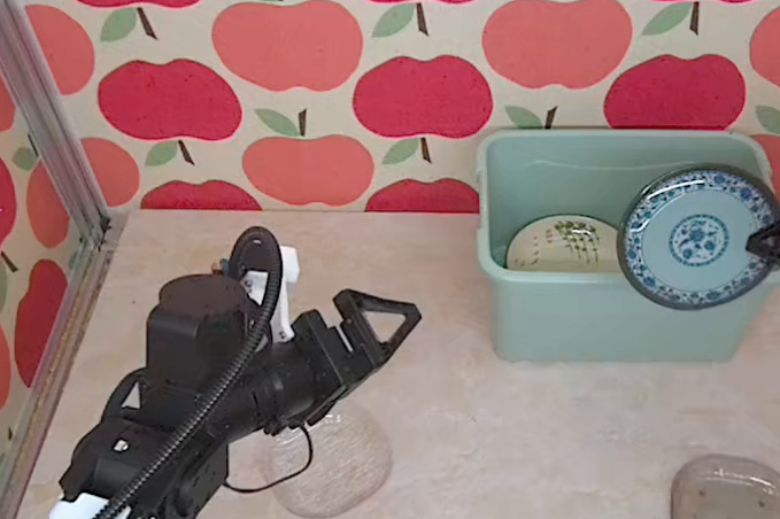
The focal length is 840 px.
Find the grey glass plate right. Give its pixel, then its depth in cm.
(734, 514), 94.1 cm
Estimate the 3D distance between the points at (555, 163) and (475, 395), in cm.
32.0
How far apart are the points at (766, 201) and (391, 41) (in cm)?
52.2
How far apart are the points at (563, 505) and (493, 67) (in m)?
0.558
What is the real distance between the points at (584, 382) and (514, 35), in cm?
44.5
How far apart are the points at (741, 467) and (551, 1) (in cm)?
59.9
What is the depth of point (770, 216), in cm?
76.0
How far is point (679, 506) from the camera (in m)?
0.940
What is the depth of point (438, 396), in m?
1.045
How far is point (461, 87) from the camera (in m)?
1.108
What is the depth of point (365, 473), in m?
0.976
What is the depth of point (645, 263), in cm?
79.8
